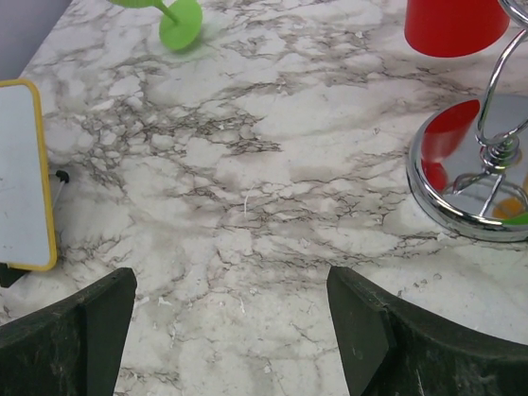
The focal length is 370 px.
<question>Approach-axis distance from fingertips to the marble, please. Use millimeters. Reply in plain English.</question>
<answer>Along the tool axis, the marble sits beyond the tool tip by 254 mm.</answer>
